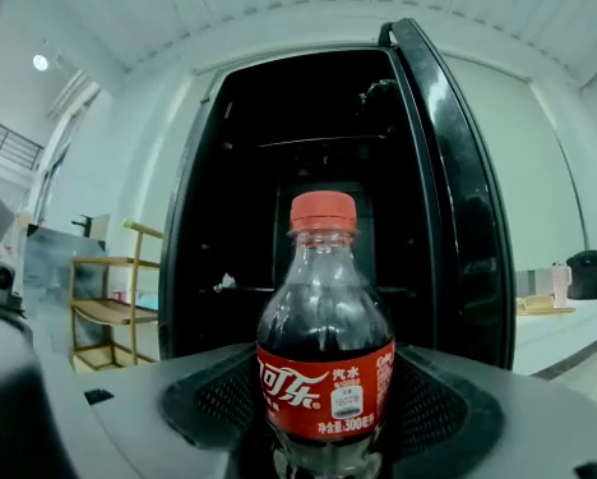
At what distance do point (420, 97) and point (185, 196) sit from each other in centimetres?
35.8

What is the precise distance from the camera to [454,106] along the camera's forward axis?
0.480 feet

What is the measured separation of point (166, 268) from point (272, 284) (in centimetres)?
30.3

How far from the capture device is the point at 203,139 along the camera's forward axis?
293 mm

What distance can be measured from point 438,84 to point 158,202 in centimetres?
159.5

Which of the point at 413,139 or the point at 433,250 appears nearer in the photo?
the point at 433,250

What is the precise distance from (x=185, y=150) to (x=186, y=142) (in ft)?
0.05

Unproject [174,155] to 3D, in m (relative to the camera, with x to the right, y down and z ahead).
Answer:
(-0.960, -0.633, 1.314)

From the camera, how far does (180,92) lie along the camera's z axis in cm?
147.7

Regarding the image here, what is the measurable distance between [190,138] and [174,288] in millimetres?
238

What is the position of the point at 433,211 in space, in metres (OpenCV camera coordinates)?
(0.140, -0.031, 0.171)

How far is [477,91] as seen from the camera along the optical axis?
0.91 meters

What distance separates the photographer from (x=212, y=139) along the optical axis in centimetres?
31.0

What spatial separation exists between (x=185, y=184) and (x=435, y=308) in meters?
0.36

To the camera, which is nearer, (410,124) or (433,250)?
(433,250)

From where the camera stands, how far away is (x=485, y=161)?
124mm

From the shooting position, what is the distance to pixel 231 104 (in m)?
0.34

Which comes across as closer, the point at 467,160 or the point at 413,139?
the point at 467,160

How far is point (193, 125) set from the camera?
0.982ft

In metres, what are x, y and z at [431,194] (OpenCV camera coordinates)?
(0.142, -0.050, 0.175)

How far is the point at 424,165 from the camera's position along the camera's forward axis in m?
0.18
